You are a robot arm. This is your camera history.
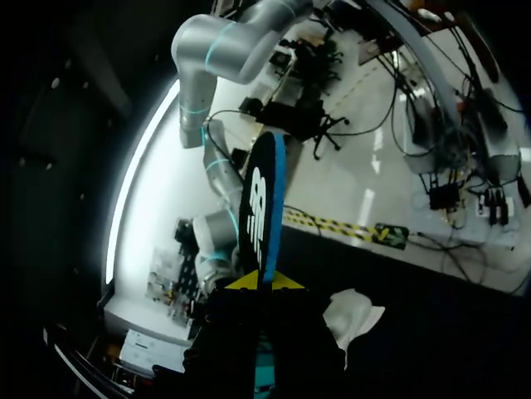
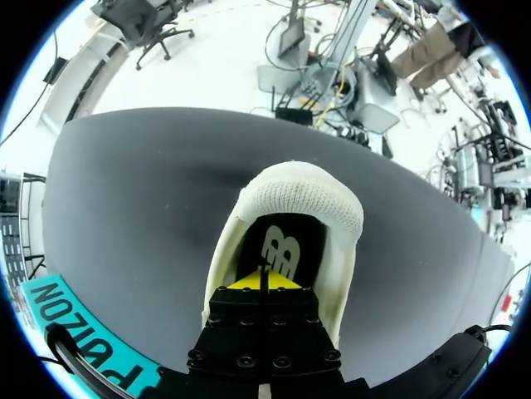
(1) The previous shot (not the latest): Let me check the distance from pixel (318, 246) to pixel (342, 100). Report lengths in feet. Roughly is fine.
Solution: 8 ft
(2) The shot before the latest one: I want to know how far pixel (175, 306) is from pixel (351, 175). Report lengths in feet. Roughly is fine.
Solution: 12 ft
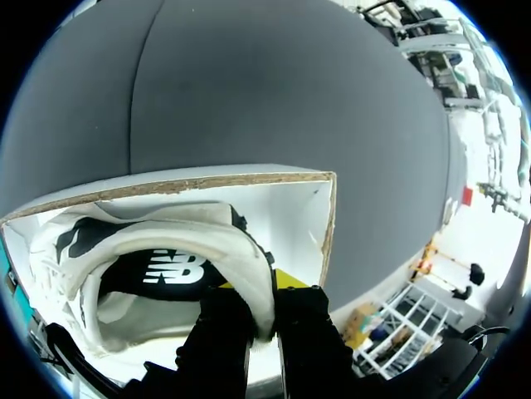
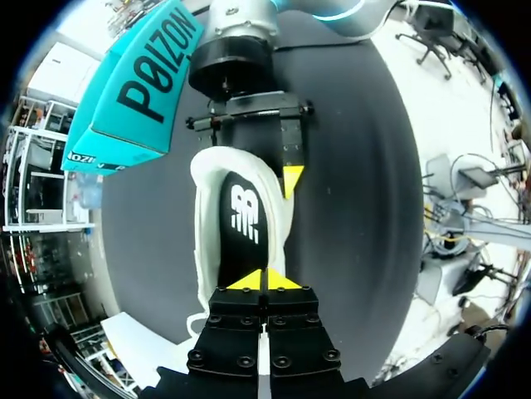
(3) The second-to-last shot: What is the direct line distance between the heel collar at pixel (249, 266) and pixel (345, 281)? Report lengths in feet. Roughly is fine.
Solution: 1 ft
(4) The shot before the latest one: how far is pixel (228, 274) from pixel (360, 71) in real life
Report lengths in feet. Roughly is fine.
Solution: 1 ft
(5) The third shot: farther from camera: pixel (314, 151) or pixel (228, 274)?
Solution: Pixel (314, 151)
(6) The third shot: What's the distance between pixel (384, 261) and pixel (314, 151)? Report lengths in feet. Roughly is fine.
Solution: 1 ft
